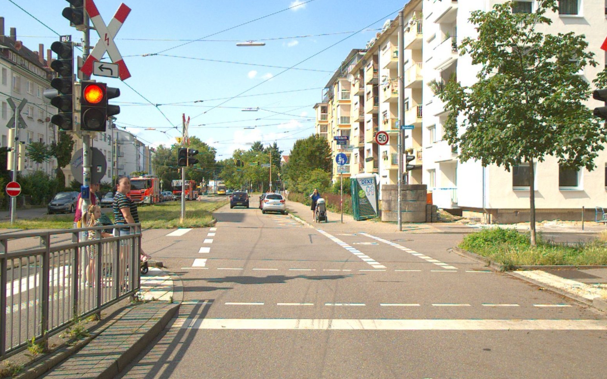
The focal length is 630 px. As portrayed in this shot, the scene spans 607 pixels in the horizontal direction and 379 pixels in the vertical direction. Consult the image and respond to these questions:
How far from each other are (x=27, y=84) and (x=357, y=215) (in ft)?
170

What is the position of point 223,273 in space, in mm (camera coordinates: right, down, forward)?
(-1464, 1476, 11532)

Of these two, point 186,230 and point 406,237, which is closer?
point 406,237

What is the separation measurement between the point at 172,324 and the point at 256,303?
1.58 m

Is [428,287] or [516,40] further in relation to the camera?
[516,40]

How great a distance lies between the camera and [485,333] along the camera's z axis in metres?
6.71

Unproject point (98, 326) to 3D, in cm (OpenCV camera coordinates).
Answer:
(-209, 133, 641)

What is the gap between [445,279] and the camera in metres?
10.9

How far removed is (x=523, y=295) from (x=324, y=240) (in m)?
11.1

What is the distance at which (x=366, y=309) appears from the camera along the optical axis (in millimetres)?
8040

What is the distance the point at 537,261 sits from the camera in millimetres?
12613

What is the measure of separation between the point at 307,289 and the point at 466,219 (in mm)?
24464

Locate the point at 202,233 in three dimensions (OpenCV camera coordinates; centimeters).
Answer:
(-363, 152, 2264)

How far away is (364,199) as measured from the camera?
1281 inches

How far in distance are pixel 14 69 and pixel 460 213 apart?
50.7 m

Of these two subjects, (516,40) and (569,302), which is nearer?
(569,302)

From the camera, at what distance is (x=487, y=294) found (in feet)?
30.4

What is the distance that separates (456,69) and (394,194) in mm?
10136

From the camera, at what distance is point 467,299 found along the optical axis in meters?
8.68

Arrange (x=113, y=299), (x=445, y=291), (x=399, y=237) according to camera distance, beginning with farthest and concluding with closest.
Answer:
1. (x=399, y=237)
2. (x=445, y=291)
3. (x=113, y=299)

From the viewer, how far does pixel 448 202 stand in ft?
119

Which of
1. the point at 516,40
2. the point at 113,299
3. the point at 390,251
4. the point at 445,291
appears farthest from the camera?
the point at 390,251

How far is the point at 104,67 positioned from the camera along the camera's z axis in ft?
33.4
